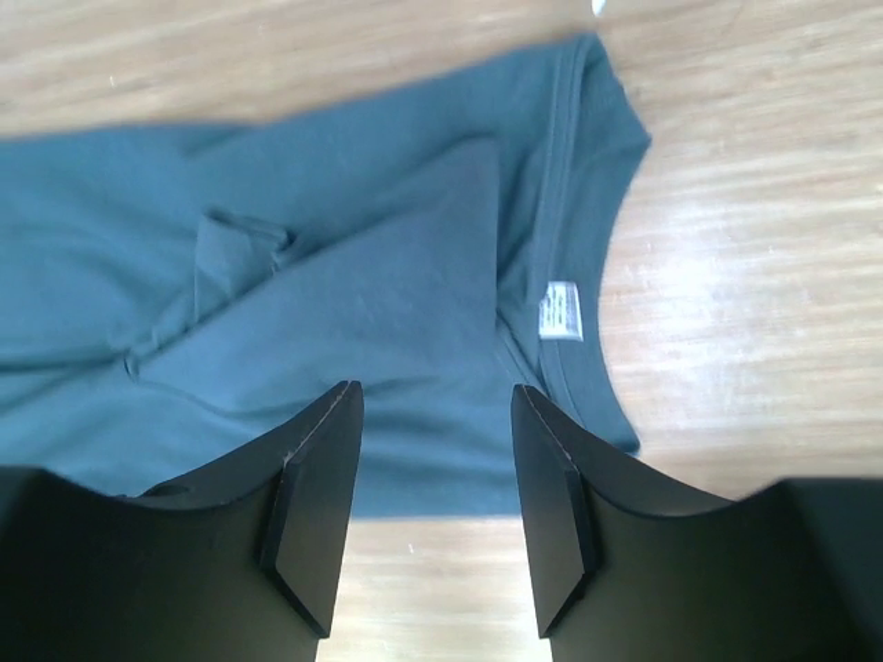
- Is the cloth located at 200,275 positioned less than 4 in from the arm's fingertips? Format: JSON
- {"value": false}
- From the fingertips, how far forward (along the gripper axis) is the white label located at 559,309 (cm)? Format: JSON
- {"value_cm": 9.9}
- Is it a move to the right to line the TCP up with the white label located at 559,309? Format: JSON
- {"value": true}
